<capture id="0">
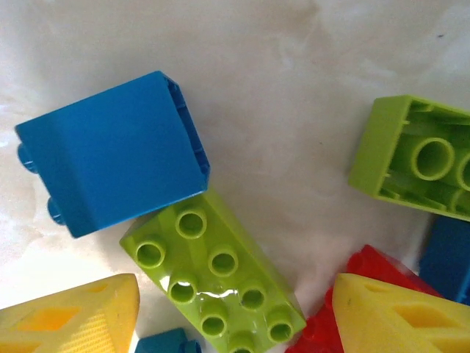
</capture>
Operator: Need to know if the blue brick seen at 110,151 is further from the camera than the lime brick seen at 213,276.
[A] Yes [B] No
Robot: [B] No
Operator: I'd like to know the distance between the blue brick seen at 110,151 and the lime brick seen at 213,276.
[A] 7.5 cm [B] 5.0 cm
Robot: [B] 5.0 cm
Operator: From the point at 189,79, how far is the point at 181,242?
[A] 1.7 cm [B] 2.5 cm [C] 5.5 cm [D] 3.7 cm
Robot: [C] 5.5 cm
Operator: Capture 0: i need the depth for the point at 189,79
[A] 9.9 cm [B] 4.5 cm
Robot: [A] 9.9 cm
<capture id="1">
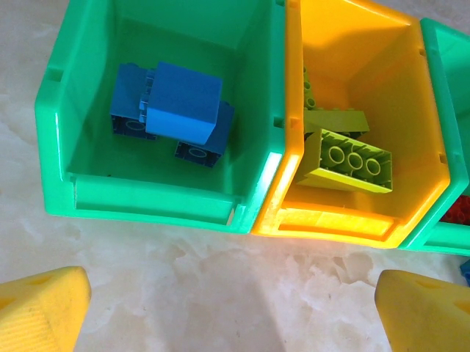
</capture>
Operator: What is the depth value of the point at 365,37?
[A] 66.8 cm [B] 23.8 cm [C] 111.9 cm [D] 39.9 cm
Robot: [B] 23.8 cm
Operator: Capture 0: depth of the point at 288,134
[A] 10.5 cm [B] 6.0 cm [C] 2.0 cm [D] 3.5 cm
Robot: [A] 10.5 cm
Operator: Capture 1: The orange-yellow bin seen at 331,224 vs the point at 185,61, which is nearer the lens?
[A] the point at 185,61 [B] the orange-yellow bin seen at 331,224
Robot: [B] the orange-yellow bin seen at 331,224
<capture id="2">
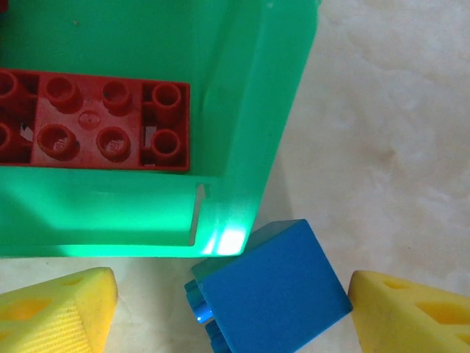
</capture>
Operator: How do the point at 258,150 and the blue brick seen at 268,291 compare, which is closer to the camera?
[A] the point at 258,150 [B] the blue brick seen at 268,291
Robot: [A] the point at 258,150
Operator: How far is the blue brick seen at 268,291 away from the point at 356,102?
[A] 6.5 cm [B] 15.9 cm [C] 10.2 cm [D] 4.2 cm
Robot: [C] 10.2 cm
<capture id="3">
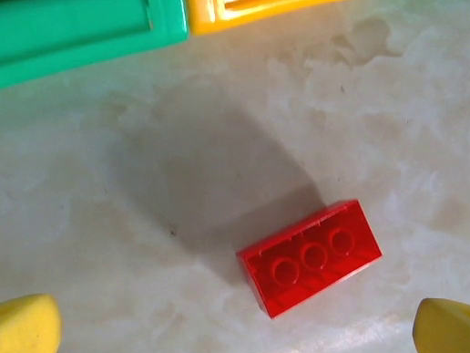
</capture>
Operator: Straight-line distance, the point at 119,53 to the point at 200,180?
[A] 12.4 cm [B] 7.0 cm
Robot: [B] 7.0 cm
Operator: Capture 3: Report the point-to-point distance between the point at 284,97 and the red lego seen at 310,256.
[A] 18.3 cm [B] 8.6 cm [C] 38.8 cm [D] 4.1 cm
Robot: [B] 8.6 cm
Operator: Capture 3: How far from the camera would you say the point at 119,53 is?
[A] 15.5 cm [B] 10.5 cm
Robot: [A] 15.5 cm
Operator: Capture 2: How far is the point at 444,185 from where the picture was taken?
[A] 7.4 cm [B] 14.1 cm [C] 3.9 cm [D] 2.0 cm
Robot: [B] 14.1 cm
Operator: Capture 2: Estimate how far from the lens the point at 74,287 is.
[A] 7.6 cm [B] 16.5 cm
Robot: [A] 7.6 cm
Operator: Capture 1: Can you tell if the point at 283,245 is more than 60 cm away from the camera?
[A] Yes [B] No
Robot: [B] No
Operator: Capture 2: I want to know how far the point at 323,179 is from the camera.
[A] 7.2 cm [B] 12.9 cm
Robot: [B] 12.9 cm
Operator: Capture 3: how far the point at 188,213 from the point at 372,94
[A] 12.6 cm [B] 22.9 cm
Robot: [A] 12.6 cm
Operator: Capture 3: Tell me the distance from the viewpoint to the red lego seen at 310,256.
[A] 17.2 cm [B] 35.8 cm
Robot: [A] 17.2 cm
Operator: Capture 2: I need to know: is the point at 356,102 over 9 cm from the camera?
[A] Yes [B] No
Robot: [A] Yes
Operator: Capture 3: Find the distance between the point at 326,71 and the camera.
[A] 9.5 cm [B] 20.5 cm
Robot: [B] 20.5 cm
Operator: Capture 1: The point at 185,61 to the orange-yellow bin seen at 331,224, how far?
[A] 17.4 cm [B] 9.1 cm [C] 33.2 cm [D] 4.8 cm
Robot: [A] 17.4 cm
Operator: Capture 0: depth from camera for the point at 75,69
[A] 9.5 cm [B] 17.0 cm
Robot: [A] 9.5 cm
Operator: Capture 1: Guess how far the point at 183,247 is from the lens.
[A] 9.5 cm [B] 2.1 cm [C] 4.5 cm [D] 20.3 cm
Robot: [D] 20.3 cm
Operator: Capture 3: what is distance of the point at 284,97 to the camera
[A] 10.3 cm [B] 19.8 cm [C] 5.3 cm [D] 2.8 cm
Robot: [B] 19.8 cm
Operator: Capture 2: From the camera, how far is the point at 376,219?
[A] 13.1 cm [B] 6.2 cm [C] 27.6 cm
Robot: [A] 13.1 cm
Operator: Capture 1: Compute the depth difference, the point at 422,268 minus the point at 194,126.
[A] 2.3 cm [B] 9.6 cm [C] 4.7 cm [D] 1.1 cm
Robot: [B] 9.6 cm
